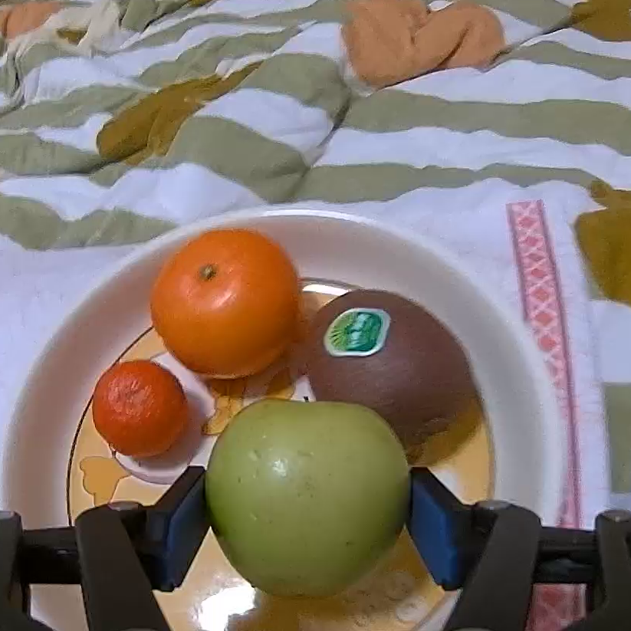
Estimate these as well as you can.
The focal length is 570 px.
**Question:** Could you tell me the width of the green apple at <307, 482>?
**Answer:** 0.045 metres

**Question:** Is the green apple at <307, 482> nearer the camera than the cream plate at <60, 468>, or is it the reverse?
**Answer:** The green apple

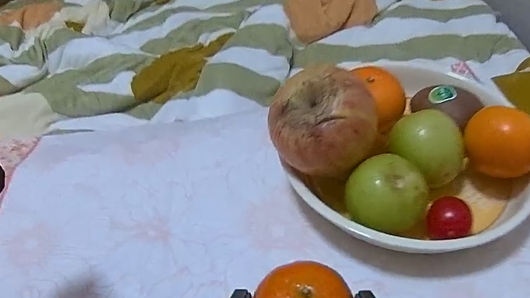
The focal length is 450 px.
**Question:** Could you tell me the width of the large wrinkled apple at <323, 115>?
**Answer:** 0.068 metres

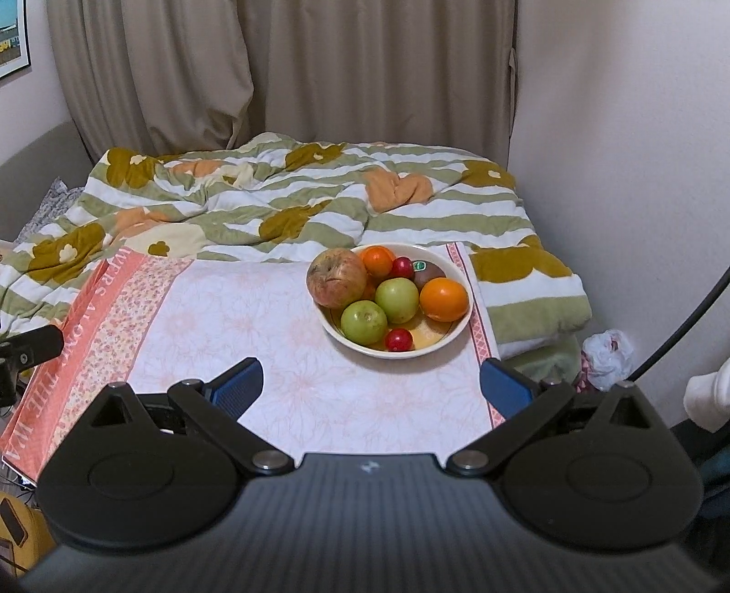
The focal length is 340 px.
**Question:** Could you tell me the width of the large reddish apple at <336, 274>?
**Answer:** 0.069 metres

